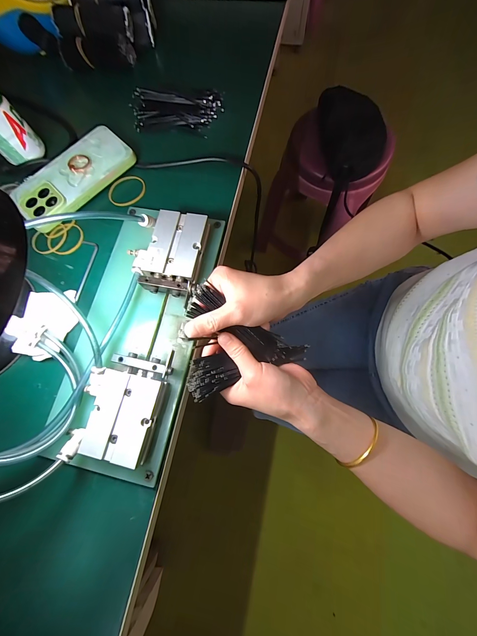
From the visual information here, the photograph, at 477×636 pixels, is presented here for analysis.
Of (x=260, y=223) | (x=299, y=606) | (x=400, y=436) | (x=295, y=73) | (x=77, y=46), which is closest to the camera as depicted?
(x=400, y=436)

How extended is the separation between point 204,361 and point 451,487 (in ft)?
0.87

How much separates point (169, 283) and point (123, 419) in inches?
5.21

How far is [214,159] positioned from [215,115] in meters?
0.09

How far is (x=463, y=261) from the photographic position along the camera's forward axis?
352 millimetres

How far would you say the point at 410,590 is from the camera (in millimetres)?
1073

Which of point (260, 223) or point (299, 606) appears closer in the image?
point (260, 223)

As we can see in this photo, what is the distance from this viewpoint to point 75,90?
39.8 centimetres

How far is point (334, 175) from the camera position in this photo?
0.65 metres

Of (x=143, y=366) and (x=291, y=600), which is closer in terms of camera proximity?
(x=143, y=366)

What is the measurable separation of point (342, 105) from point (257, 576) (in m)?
1.92

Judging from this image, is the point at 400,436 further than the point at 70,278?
No

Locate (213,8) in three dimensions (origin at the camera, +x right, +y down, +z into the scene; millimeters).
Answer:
(-43, -530, 440)

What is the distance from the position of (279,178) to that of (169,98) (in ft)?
1.66

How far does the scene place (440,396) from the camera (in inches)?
9.76

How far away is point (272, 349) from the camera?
253 millimetres

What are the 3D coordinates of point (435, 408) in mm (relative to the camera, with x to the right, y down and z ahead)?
(202, 94, 257)

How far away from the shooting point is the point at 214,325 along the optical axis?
0.23 meters

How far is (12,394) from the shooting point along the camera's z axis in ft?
0.87

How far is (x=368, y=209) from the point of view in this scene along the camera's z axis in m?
0.30

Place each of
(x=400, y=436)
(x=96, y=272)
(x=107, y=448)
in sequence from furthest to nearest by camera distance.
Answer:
(x=96, y=272) → (x=400, y=436) → (x=107, y=448)

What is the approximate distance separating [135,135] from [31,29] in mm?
224

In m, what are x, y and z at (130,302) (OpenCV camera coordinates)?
(-0.114, -0.016, 0.268)
